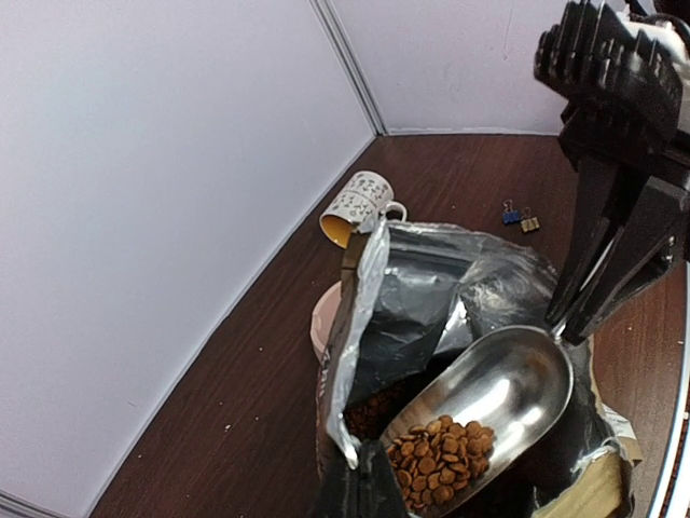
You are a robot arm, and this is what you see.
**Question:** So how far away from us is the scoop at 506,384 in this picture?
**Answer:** The camera is 169 mm from the scoop at 506,384.

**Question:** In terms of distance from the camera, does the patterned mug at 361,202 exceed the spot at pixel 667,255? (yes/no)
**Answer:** yes

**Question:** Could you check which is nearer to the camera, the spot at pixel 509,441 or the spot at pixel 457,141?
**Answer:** It's the spot at pixel 509,441.

